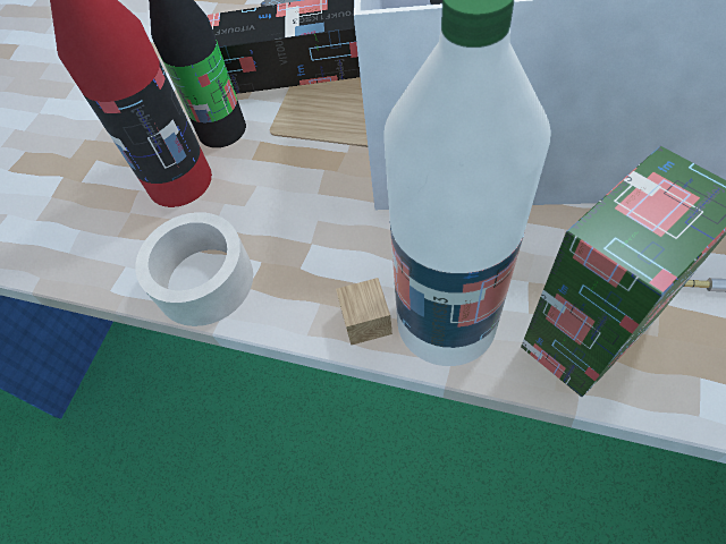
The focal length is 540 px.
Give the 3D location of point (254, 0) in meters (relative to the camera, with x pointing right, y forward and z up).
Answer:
(-0.159, 0.790, 0.398)

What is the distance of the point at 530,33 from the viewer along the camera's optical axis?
38.8 cm

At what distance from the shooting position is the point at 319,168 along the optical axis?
0.606 meters

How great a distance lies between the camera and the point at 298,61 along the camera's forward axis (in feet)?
2.125

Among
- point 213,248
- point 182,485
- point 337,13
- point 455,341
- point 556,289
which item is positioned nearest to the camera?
point 556,289

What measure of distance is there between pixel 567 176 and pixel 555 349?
0.570 feet

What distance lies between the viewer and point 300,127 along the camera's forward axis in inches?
25.15

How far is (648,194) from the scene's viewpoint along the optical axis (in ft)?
1.114

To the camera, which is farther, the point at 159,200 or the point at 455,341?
the point at 159,200

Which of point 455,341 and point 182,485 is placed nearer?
point 455,341

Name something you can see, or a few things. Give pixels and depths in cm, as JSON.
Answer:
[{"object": "box", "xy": [629, 264], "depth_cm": 31.6}, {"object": "cube", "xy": [364, 311], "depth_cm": 46.5}]

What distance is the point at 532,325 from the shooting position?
0.437m

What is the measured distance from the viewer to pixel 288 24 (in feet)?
2.073

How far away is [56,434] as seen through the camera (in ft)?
4.484

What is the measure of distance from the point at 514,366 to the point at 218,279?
269 millimetres

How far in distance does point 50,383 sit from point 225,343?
105.9 centimetres

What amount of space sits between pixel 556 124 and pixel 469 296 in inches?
7.42

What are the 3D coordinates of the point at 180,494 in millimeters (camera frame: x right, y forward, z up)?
(-431, 1266, -527)
